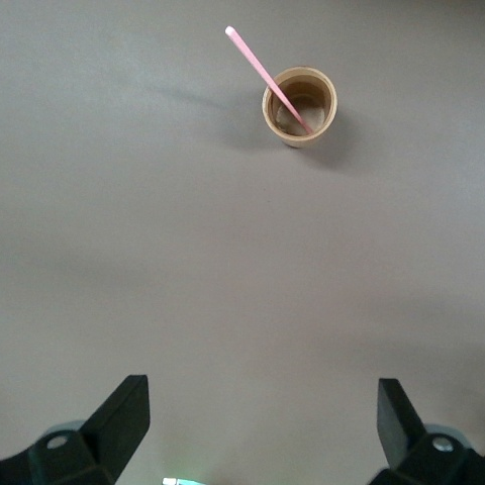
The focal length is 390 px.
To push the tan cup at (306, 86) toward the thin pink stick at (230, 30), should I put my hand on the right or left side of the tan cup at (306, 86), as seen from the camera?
right
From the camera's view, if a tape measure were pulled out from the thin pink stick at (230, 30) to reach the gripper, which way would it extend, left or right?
right
